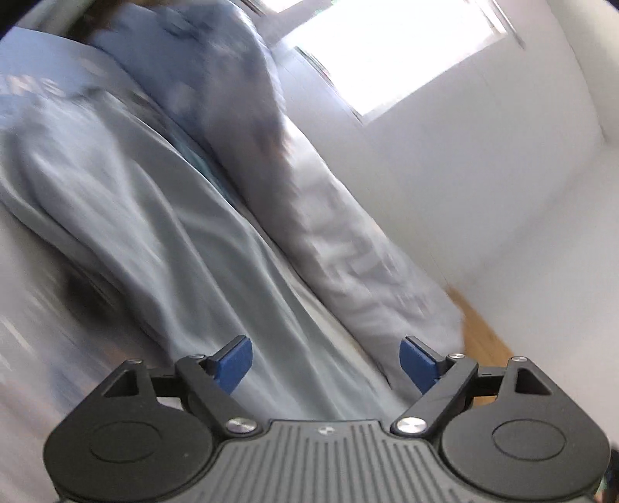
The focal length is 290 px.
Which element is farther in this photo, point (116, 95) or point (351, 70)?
point (351, 70)

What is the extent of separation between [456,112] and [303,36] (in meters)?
0.835

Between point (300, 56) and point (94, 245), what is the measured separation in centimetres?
126.5

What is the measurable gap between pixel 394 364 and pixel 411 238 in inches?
34.95

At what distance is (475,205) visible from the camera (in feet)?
4.721

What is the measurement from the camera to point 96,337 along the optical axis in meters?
0.157

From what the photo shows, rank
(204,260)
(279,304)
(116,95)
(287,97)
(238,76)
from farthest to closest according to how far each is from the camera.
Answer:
(287,97)
(238,76)
(116,95)
(279,304)
(204,260)

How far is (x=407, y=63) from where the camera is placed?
1.139m

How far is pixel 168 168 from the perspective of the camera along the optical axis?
29.9 cm

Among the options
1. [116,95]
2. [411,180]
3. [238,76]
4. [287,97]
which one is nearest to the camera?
[116,95]

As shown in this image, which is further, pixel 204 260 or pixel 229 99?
pixel 229 99

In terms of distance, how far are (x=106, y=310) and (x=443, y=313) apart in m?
1.086

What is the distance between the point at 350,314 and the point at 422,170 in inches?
37.36

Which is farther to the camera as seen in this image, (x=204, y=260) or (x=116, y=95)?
(x=116, y=95)

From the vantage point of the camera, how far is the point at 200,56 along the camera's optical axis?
0.534m

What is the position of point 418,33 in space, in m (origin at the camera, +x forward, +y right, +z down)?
(1.067, 0.486, -1.243)

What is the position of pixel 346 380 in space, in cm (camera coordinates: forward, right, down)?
(46.4, 3.6, 18.5)

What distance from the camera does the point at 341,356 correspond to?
0.473 m

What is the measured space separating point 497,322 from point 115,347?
1570mm

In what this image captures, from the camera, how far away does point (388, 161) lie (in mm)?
1280

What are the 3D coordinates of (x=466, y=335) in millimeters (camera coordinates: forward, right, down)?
(1351, 734, 334)

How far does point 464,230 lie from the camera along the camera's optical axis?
149.5 cm

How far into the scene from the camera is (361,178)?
4.260ft
